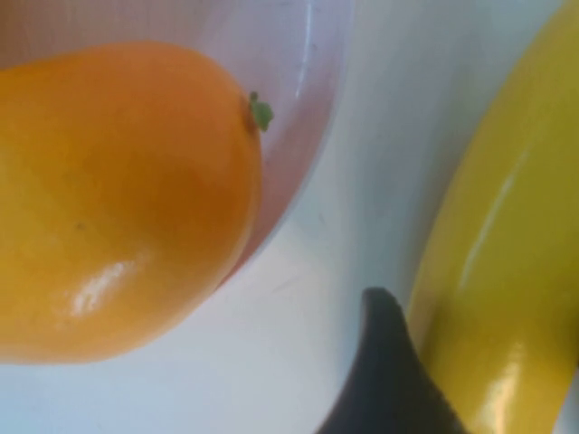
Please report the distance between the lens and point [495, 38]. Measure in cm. Its depth is about 14.6 centimeters.
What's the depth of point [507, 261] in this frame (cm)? About 11.8 centimeters from the camera.
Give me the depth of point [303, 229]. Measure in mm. Maybe 160 millimeters.
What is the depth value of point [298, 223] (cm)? Maybe 16.0 centimeters.
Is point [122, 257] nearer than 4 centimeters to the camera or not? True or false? false
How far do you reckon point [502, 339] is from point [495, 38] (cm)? I get 7.9 centimeters.
